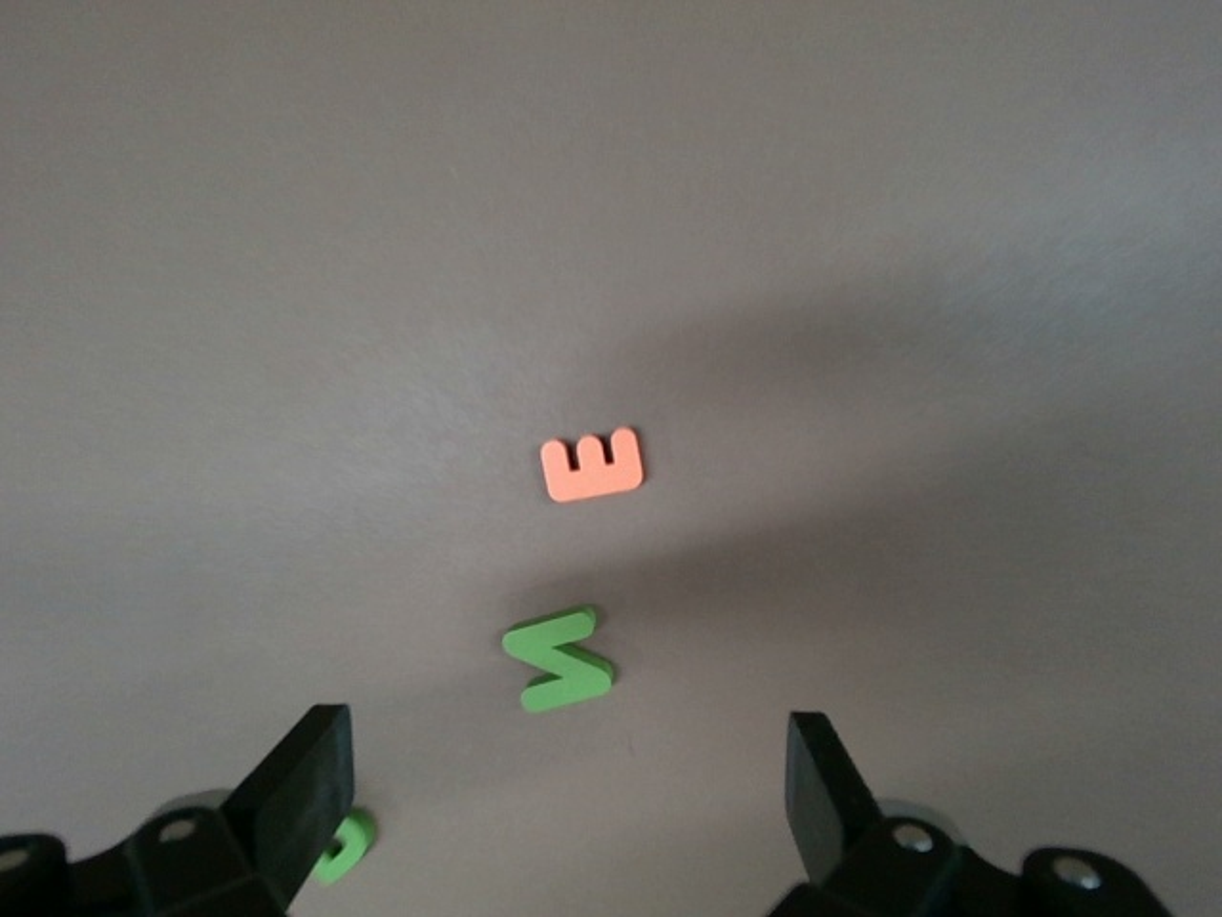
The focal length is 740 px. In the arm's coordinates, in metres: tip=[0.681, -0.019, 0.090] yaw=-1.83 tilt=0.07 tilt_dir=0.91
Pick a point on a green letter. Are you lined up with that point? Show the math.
Green letter: at (558, 660)
Spot straight below the gripper: (604, 631)
Gap right in the image ≈ -0.015 m
Gap up in the image ≈ -0.008 m
Image right, in the arm's axes = (cos(yaw), sin(yaw)) = (cos(-1.83), sin(-1.83)) = (-0.256, -0.967)
Image up, in the arm's axes = (-sin(yaw), cos(yaw)) = (0.967, -0.256)
Move = gap right × image right + gap up × image up = -0.015 × (-0.256, -0.967) + (-0.008) × (0.967, -0.256) = (-0.004, 0.017) m
Goal = tip + move = (0.681, -0.019) + (-0.004, 0.017) = (0.677, -0.002) m
Distance to move = √((-0.004)² + 0.017²) = 0.017 m
Lined up (within 0.02 m)? 0.017 < 0.02, so yes
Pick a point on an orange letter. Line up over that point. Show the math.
Orange letter: at (592, 463)
Spot straight below the gripper: (604, 631)
Gap right in the image ≈ -0.002 m
Gap up in the image ≈ 0.057 m
Image right, in the arm's axes = (cos(yaw), sin(yaw)) = (cos(-1.83), sin(-1.83)) = (-0.256, -0.967)
Image up, in the arm's axes = (-sin(yaw), cos(yaw)) = (0.967, -0.256)
Move = gap right × image right + gap up × image up = -0.002 × (-0.256, -0.967) + 0.057 × (0.967, -0.256) = (0.056, -0.013) m
Goal = tip + move = (0.681, -0.019) + (0.056, -0.013) = (0.737, -0.032) m
Distance to move = √(0.056² + (-0.013)²) = 0.057 m
Lined up already (within 0.02 m)? 0.057 ≥ 0.02, so no
